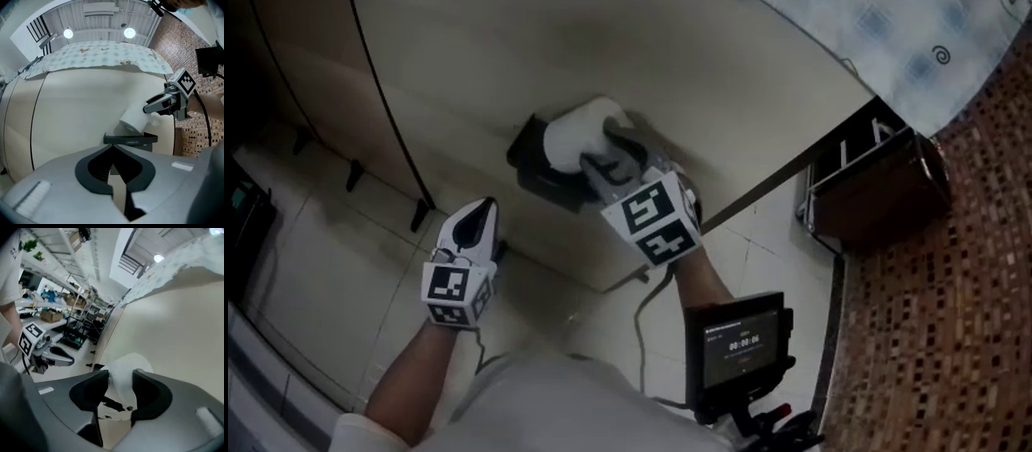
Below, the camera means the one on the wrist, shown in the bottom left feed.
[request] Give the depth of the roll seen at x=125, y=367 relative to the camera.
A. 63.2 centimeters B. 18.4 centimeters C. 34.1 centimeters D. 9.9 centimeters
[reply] D
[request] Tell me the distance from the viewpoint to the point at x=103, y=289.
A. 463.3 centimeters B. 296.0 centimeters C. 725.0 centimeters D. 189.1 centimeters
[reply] B
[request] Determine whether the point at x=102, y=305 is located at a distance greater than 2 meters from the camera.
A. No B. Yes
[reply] B
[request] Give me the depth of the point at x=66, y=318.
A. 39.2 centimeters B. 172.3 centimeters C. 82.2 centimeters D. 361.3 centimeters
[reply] B
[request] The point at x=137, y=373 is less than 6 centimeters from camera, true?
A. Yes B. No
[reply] B
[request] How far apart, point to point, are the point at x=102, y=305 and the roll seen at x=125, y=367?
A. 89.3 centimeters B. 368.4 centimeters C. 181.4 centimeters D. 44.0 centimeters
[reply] B
